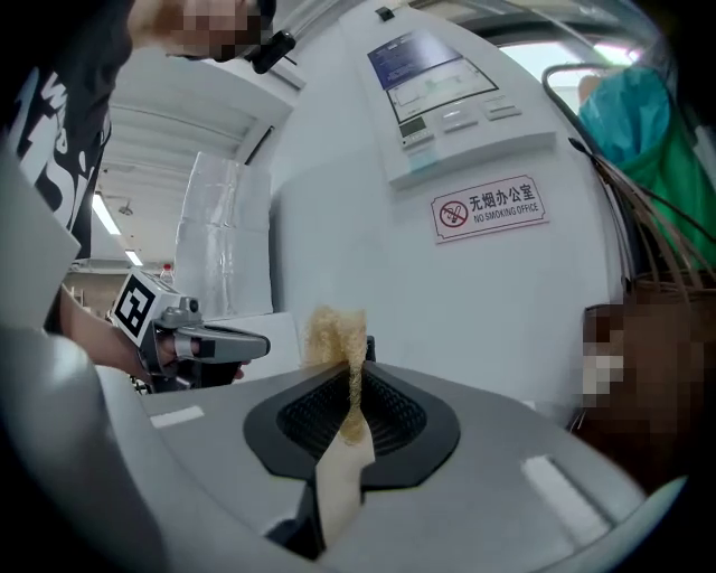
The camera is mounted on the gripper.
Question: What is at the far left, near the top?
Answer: It is a person wearing a dark shirt with white graphics.

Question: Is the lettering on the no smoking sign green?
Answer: No, it's dark red.

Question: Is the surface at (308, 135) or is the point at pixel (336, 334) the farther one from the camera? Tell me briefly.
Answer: The surface at (308, 135) is the farther one.

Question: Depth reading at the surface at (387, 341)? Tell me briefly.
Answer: Around 17.0 inches.

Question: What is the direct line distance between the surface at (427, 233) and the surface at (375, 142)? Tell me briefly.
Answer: Somewhere around 14.3 inches.

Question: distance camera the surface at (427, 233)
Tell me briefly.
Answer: The surface at (427, 233) sits about 14.9 inches away.

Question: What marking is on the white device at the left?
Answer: It has a black and white square marker, like a printed tag code.

